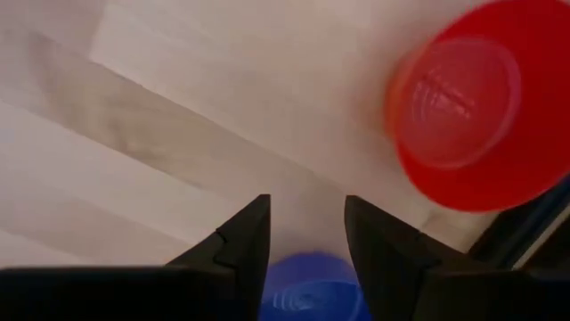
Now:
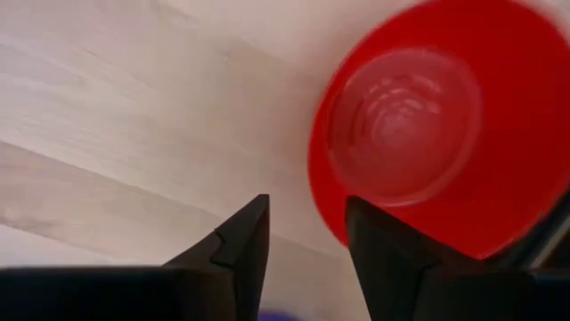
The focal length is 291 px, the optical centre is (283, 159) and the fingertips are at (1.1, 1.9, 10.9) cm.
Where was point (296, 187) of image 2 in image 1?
[359, 141]
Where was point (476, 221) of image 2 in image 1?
[508, 179]
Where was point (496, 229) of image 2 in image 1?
[524, 185]
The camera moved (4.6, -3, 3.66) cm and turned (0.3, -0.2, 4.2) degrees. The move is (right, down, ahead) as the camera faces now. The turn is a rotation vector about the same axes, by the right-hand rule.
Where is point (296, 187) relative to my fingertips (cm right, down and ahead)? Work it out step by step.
Same point in image 1: (359, 141)
Lens distortion: small
With the camera's turn undone = (359, 141) rotated by (-0.3, 0.2, -4.2) degrees = (359, 137)
Disparity in x = 359 - 296 = 63 px
Pixels from centre = 359 - 283 = 76 px
Depth = (focal length * move right - pixels from centre * move ahead) / disparity = (291 * 4.6 - 76 * 3.66) / 63 = (1338.6 - 278.16) / 63 = 1060.44 / 63 = 16.8 cm
Right of the camera = (x - centre x) * depth / focal length = (296 - 283) * 16.8 / 291 = 0.8 cm
Down from the camera = (y - centre y) * depth / focal length = (187 - 159) * 16.8 / 291 = 1.6 cm
From the fingertips = (right, down, depth) - fingertips = (0.8, 1.6, 16.8) - (1.1, 1.9, 10.9) = (-0.3, -0.3, 5.9) cm
Between the fingers? no
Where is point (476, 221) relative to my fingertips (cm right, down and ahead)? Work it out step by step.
Same point in image 1: (508, 179)
Lens distortion: small
With the camera's turn undone = (508, 179) rotated by (-0.3, 0.2, -4.2) degrees = (511, 164)
Disparity in y = 164 - 221 = -57 px
Pixels from centre = 164 - 159 = 5 px
Depth = (focal length * move down - pixels from centre * move ahead) / disparity = (291 * (-3) - 5 * 3.66) / (-57) = (-873 - 18.3) / (-57) = -891.3 / (-57) = 15.6 cm
Right of the camera ≈ 10.5 cm
Down from the camera ≈ 3.4 cm
From the fingertips = (right, down, depth) - fingertips = (10.5, 3.4, 15.6) - (1.1, 1.9, 10.9) = (9.4, 1.5, 4.7) cm
Between the fingers? no
